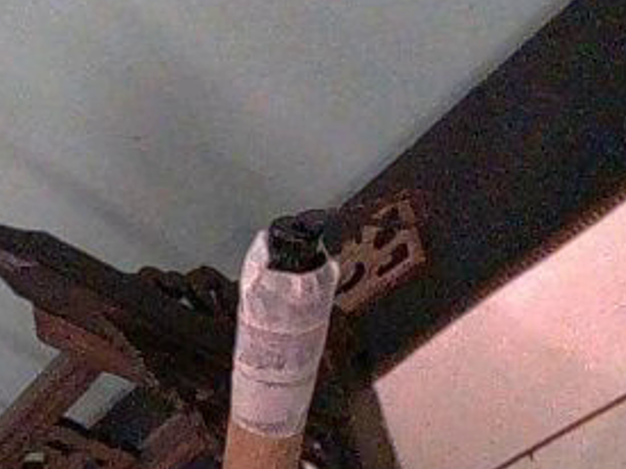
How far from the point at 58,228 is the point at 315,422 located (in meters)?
0.158

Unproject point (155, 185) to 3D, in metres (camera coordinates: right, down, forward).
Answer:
(-0.065, -0.020, 0.366)

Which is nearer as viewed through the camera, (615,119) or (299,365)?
(299,365)

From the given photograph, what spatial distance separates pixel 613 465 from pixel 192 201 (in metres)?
0.198

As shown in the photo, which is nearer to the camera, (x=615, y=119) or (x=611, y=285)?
(x=611, y=285)

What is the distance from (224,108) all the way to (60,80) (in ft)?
0.209

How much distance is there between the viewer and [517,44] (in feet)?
1.133

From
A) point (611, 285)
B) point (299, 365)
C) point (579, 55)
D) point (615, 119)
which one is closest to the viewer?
point (299, 365)

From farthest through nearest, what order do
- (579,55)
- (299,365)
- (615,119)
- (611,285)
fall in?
(579,55), (615,119), (611,285), (299,365)

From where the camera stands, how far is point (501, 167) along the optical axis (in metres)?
0.318

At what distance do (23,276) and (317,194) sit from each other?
17.5 cm

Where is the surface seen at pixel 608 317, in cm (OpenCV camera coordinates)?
(7.8, 2.2, 25.8)

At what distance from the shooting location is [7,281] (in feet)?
0.749

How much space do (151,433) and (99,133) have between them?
4.76 inches

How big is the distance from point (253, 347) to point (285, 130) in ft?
0.729

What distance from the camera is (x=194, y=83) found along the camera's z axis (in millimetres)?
335

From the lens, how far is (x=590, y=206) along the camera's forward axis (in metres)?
0.278

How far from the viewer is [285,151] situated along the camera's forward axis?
0.364m

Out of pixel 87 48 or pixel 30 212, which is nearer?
pixel 87 48

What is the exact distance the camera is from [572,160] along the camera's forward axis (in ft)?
0.971

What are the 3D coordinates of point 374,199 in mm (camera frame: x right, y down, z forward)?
(23, -14, 364)

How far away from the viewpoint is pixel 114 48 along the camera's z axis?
0.320m

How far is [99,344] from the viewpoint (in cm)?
24.8
